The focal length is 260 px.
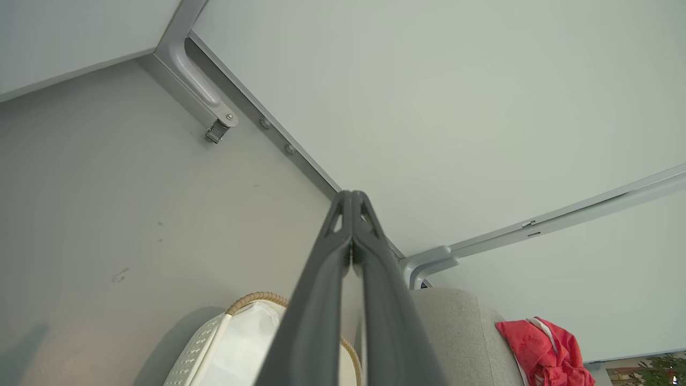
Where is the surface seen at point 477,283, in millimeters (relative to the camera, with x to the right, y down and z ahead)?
(474, 282, 923)

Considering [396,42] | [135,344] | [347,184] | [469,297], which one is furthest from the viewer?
[347,184]

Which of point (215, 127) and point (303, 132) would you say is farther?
point (303, 132)

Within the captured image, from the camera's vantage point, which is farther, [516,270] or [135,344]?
[516,270]

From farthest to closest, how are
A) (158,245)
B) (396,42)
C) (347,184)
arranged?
(347,184)
(396,42)
(158,245)

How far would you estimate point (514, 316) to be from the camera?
1.014 m

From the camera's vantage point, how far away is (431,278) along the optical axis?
94.1 centimetres

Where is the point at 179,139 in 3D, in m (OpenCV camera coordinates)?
(-0.332, -0.132, 0.523)

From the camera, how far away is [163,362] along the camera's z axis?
0.369 metres

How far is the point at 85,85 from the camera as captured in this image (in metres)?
0.424

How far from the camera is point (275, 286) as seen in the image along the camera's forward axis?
56.2cm

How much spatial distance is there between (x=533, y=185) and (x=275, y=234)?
662 millimetres

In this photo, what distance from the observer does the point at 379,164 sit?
27.77 inches

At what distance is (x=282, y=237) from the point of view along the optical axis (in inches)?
24.70

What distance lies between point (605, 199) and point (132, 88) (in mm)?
1118

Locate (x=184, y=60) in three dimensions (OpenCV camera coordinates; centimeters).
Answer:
(-30.5, -27.6, 48.9)

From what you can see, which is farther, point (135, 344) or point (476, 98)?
point (476, 98)

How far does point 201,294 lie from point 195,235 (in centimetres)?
10.7

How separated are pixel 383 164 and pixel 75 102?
0.625 m

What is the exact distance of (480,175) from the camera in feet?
2.209

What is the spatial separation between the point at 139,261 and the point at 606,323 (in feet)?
4.872

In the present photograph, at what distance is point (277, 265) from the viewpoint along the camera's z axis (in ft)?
1.923

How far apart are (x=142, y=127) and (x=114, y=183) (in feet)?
0.421
